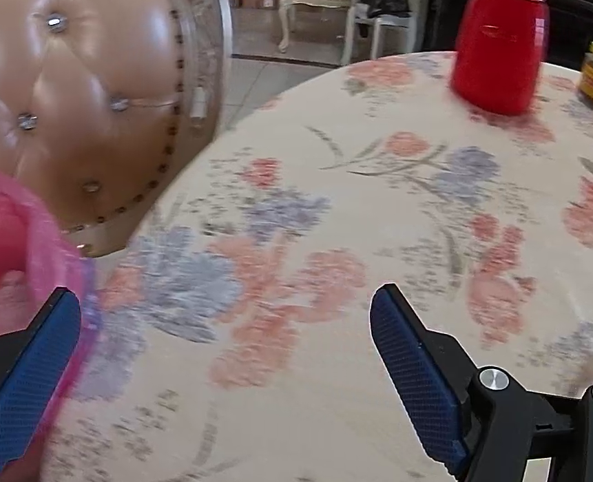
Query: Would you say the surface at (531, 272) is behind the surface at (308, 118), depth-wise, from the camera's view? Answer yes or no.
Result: no
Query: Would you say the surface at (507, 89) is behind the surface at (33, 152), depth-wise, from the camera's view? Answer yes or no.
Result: yes
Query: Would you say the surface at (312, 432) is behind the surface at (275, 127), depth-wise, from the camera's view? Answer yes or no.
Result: no
